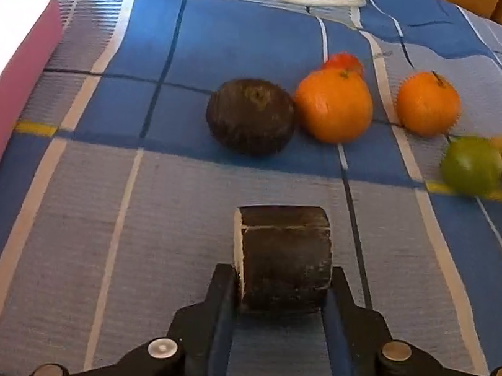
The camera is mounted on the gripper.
Prompt: When the green fruit at x=473, y=165 and the dark round fruit at x=251, y=116 are slid together sideways, which edge of the green fruit at x=473, y=165 makes contact, left or right?
Response: left

Prompt: For the green fruit at x=473, y=165 to come late in a sideways sweep across the picture, which side should the sweep start on, right or left?
Response: left

